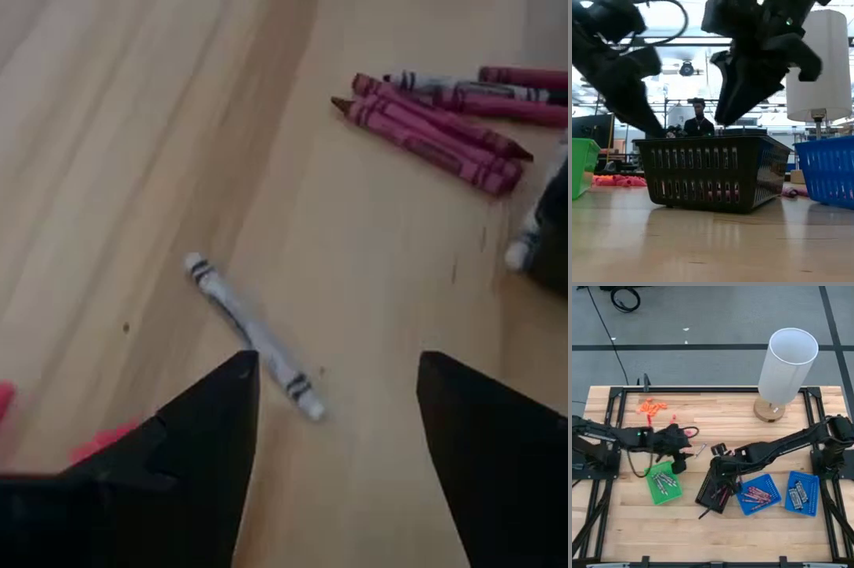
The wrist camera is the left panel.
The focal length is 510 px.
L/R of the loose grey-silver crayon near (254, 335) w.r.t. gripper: left
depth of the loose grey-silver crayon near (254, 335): 19.9 cm
